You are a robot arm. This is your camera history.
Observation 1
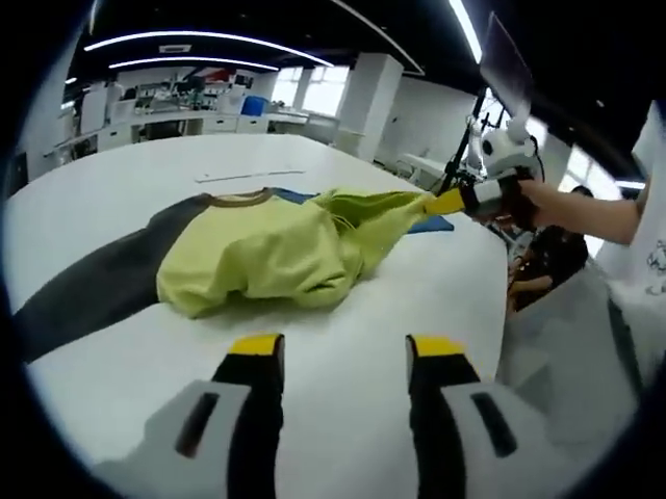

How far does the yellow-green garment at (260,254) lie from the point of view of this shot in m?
Maybe 0.177 m.
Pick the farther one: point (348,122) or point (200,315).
That's point (348,122).
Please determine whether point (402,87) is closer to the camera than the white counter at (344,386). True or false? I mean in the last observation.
False
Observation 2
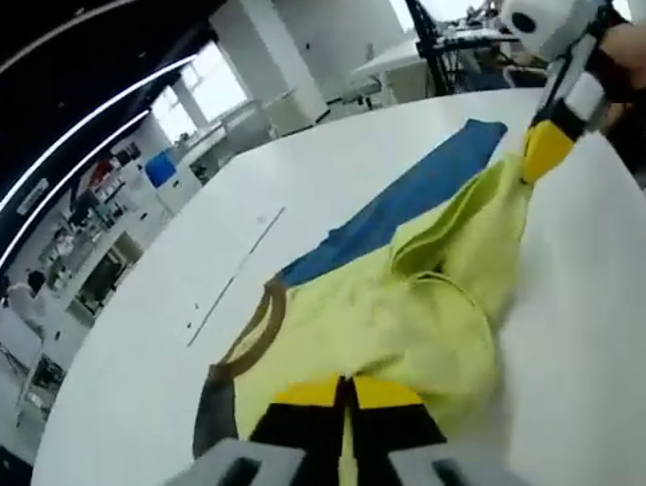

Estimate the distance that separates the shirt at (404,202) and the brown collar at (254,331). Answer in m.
Estimated: 0.246 m.
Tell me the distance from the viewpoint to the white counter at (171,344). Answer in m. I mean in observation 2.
It's about 0.374 m away.
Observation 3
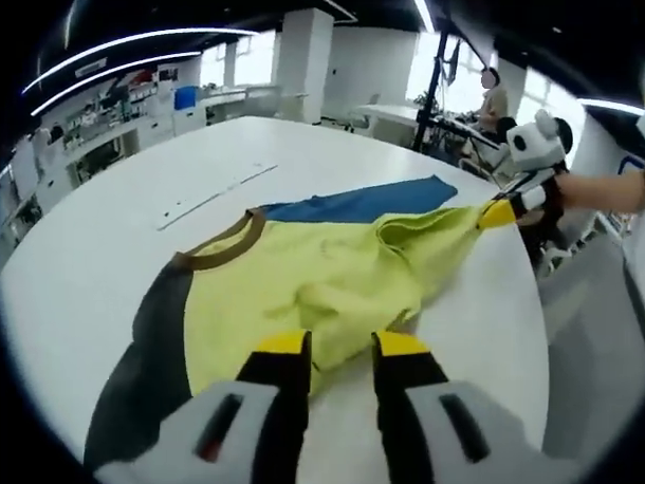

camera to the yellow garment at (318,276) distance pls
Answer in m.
It's 0.238 m away.
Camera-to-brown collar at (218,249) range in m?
Roughly 0.248 m from the viewpoint.
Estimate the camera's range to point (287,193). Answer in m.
It's roughly 0.377 m from the lens.
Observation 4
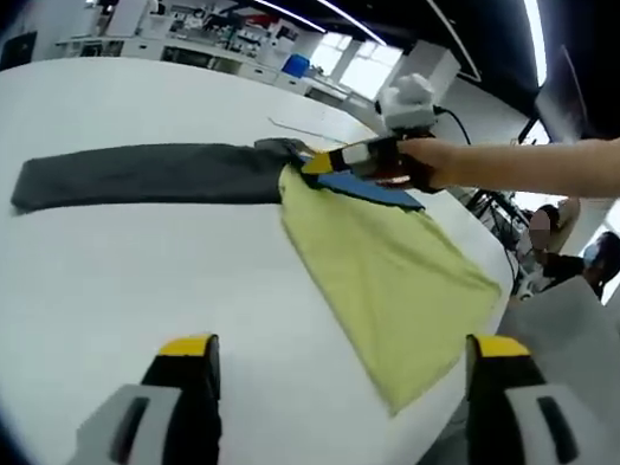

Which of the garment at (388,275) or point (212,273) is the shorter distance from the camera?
Point (212,273) is nearer.
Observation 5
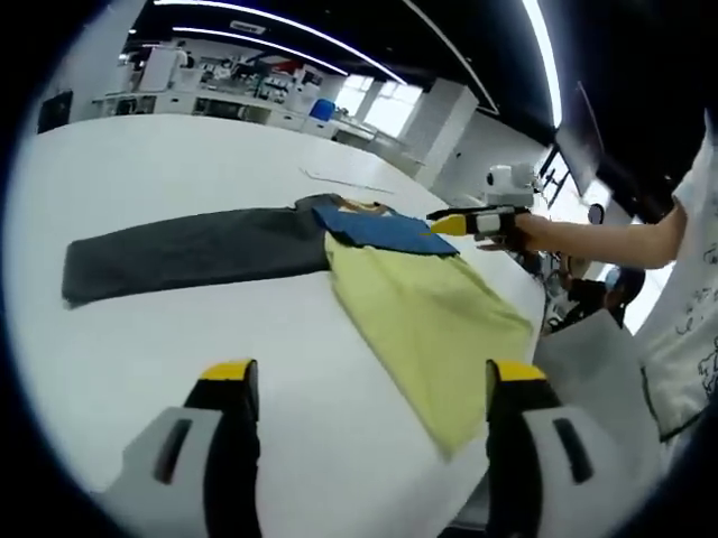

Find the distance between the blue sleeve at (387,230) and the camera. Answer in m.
The blue sleeve at (387,230) sits about 0.430 m away.
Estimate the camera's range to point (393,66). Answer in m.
Roughly 4.295 m from the viewpoint.
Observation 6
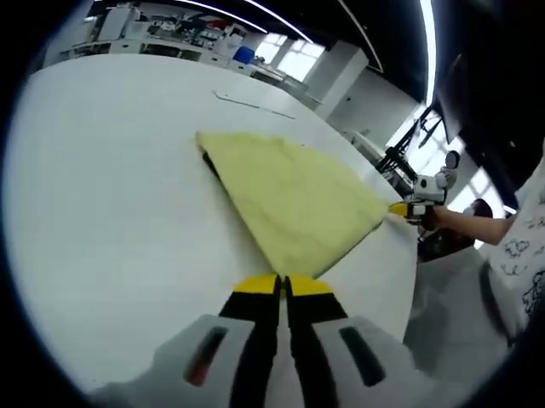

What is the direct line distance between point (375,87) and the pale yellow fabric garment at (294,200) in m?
Looks like 5.518 m.
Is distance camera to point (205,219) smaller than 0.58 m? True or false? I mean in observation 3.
True
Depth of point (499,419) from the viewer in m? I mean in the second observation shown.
Point (499,419) sits about 0.136 m away.
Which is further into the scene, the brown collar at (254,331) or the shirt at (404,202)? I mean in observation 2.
The shirt is further away.
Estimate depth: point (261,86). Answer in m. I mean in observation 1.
That's 5.541 m.
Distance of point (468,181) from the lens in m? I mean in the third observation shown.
Roughly 0.559 m.
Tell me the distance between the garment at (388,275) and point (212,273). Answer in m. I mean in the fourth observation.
About 0.184 m apart.
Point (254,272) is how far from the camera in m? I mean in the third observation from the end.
Somewhere near 0.193 m.
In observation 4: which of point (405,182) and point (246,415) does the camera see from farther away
point (405,182)
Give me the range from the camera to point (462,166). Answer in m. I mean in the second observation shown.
The depth is 0.360 m.
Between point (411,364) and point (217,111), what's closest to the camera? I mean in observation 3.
Point (411,364) is closest.
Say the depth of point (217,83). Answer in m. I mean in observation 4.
0.659 m or so.
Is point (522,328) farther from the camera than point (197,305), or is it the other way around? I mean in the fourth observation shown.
Point (522,328) is deeper.
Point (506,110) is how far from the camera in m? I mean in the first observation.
0.635 m or so.
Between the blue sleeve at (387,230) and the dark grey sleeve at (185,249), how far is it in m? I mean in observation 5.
Looks like 0.331 m.
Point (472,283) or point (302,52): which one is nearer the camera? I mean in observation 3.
Point (472,283) is closer.
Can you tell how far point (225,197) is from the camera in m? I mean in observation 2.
About 0.761 m from the camera.
